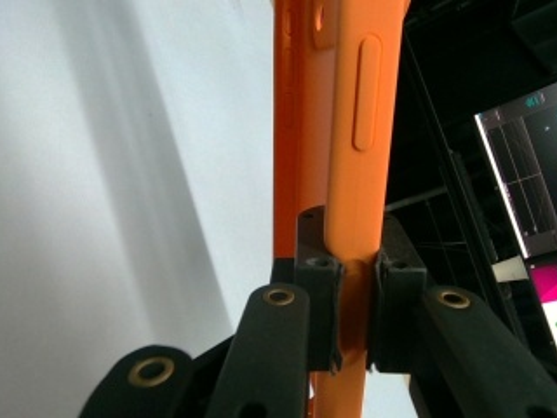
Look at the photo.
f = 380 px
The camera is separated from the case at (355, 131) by 6.8 centimetres.
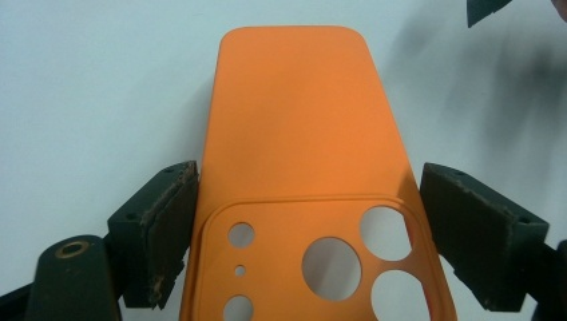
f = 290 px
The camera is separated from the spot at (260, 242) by 7.5 centimetres.
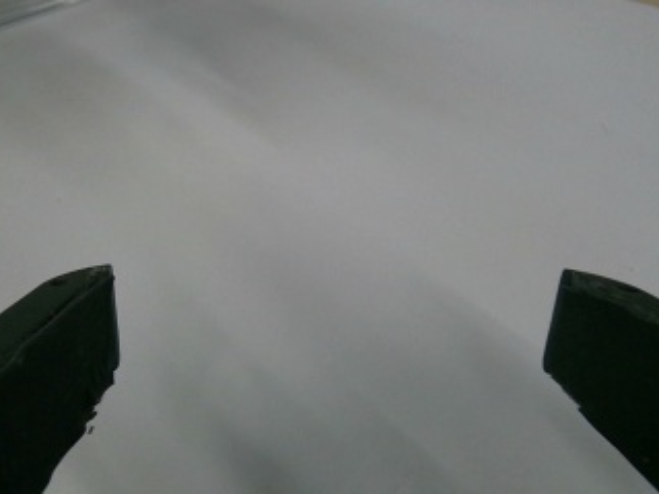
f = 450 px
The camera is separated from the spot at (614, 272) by 17.6 centimetres.
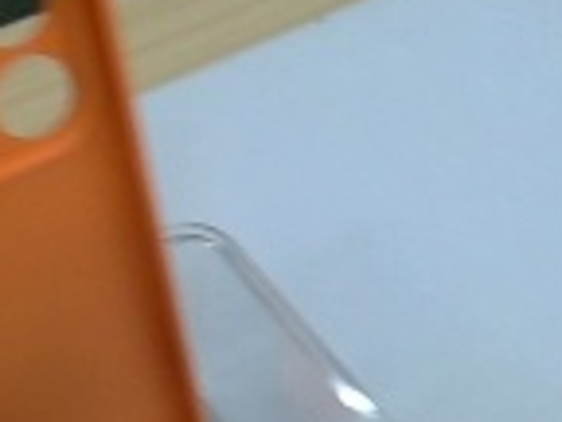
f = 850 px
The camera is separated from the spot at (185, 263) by 28.3 centimetres.
